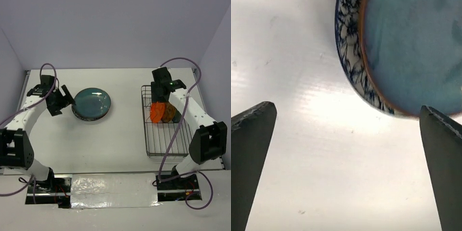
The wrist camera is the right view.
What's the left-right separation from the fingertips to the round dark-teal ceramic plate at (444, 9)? Right by 85 mm
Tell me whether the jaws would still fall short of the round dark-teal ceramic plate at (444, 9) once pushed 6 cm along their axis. Yes
